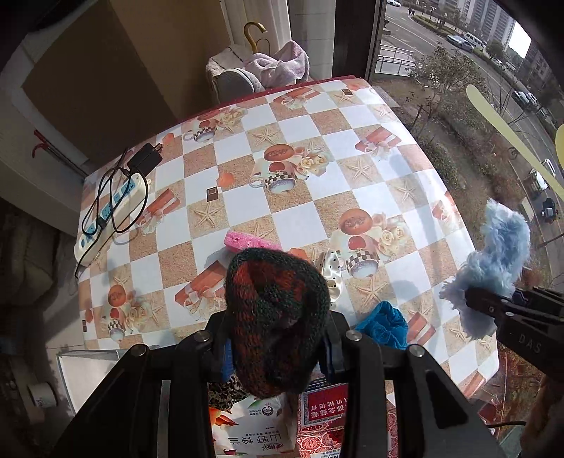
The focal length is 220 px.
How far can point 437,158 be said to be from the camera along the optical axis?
108.2 centimetres

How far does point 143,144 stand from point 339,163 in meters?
0.44

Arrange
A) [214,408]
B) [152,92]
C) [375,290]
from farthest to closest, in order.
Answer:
1. [152,92]
2. [375,290]
3. [214,408]

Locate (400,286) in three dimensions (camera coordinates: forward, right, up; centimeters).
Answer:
(27.3, 18.0, -6.7)

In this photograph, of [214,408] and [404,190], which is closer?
[214,408]

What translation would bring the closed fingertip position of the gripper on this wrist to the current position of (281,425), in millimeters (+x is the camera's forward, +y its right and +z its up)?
(47, 6, -173)

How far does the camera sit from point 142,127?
689 mm

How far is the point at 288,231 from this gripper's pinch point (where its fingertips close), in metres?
0.19

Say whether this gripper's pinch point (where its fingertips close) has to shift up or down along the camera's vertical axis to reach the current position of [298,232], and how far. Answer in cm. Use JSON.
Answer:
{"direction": "up", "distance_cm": 4.6}

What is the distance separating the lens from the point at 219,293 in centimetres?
29.6

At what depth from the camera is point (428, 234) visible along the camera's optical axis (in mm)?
290

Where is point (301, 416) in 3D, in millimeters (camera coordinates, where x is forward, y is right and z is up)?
(139, 21, -150)

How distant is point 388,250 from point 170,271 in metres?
0.34

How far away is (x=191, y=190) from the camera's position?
13.83 inches

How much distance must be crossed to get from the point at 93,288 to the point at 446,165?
1790mm

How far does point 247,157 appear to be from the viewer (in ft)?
1.19

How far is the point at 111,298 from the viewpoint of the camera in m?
0.31

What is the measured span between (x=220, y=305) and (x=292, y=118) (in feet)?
1.20

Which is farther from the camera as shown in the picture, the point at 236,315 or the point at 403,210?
the point at 403,210

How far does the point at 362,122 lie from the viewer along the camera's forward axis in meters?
0.36

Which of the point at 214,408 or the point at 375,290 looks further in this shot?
the point at 375,290

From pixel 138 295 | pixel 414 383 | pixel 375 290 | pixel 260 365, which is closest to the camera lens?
pixel 414 383

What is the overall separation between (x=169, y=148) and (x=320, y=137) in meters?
0.31

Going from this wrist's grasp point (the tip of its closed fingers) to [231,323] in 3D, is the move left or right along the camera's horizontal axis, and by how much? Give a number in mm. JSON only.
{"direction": "left", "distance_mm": 18}

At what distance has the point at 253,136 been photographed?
0.38 metres

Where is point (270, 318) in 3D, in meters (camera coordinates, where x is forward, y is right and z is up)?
(0.078, -0.002, -0.030)

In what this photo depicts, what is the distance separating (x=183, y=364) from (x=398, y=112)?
181.0 centimetres
